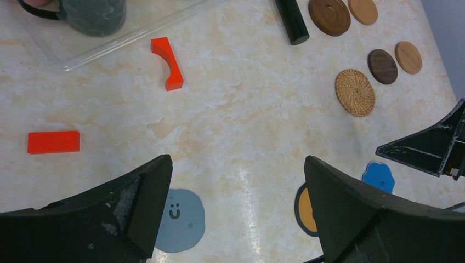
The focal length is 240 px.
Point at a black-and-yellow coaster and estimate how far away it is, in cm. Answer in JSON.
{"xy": [302, 205], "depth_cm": 40.2}
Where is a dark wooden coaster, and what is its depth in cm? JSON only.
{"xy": [381, 63], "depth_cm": 55.4}
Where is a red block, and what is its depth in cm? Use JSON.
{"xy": [50, 142], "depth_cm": 28.7}
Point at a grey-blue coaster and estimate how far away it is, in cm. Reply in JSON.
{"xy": [181, 230], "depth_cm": 32.6}
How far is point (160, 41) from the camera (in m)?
0.352
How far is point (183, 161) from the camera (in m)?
0.349
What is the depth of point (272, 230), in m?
0.373
